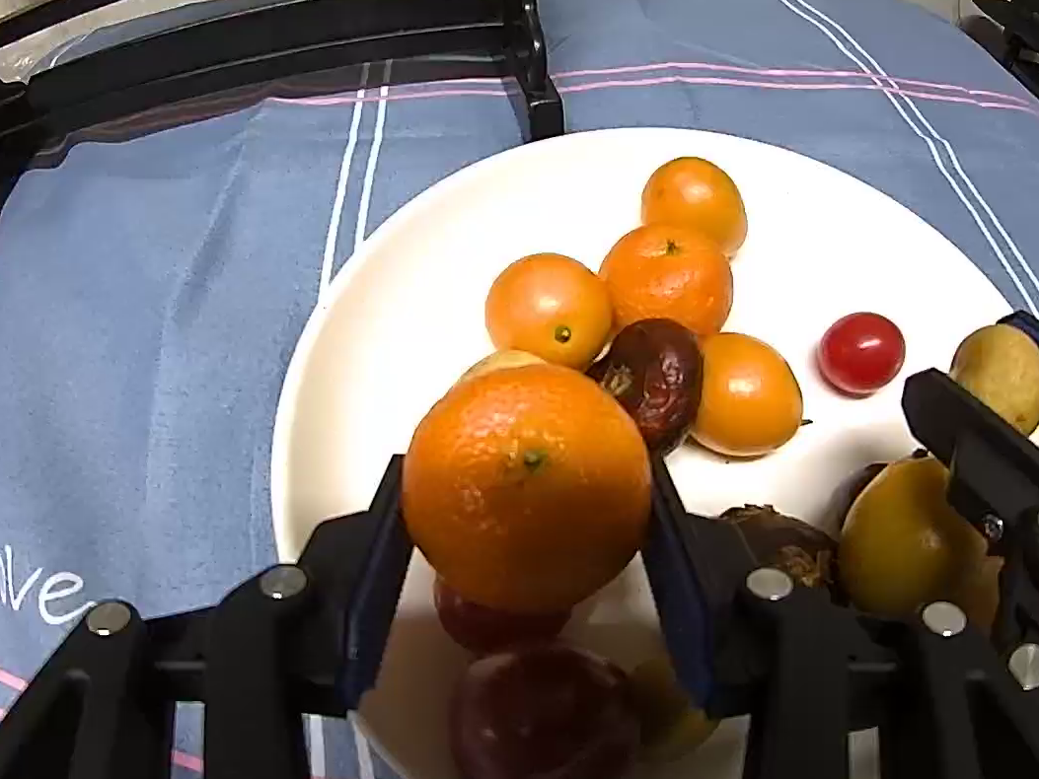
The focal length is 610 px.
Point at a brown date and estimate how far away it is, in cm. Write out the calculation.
Position in the image: (653, 374)
Opposite edges: (622, 328), (694, 419)
Apparent size = √((694 − 622)² + (419 − 328)²) = 116 px
True size ≈ 3.0 cm
Depth = focal length × true size / apparent size = 610 × 3.0 / 116 = 15.8 cm
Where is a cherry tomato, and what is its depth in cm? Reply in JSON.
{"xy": [860, 351], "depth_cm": 17.2}
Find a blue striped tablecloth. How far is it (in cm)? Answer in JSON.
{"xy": [81, 329], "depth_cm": 20.3}
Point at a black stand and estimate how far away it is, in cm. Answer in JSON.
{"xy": [249, 14], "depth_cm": 26.4}
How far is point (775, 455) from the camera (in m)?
0.17
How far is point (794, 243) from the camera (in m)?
0.22
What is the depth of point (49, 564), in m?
0.13
